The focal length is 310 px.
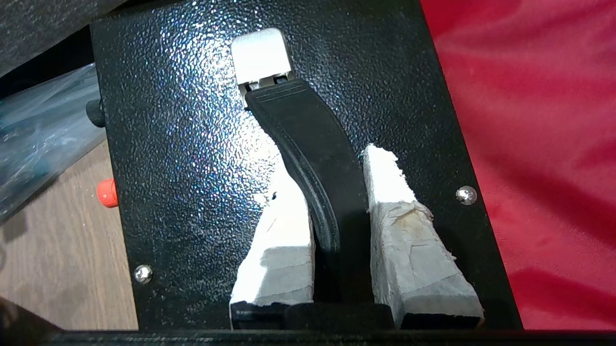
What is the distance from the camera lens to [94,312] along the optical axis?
0.44m

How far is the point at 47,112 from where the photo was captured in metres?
0.41

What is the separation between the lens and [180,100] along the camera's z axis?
0.519 feet

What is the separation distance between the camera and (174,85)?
0.16m

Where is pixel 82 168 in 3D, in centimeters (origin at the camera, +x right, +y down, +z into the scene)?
(-32.3, -1.1, 43.8)

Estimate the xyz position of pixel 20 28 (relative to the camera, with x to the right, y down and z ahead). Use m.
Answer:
(-0.371, -0.191, 0.396)

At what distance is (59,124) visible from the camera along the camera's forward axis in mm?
417

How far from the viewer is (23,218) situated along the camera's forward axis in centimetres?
45.4

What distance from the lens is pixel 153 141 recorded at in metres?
0.16

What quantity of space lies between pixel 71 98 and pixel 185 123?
1.186 ft

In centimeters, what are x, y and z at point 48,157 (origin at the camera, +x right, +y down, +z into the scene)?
(-36.6, -2.7, 43.1)

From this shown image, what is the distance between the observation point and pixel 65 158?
0.44 metres

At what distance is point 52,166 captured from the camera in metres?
0.44
